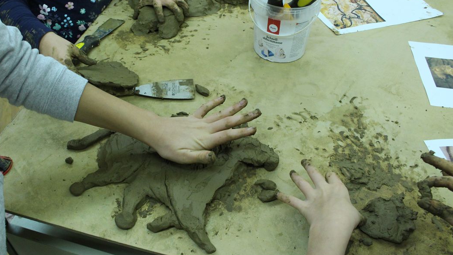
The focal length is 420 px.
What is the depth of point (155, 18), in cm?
87.0
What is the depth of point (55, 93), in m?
0.60
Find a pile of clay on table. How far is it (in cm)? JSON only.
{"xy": [171, 181], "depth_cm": 62.3}
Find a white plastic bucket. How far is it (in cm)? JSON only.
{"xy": [280, 24], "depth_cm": 74.6}
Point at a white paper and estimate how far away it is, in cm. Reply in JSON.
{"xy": [370, 4], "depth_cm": 90.8}
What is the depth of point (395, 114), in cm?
70.7
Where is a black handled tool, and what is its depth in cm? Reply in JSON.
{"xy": [99, 34], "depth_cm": 85.4}
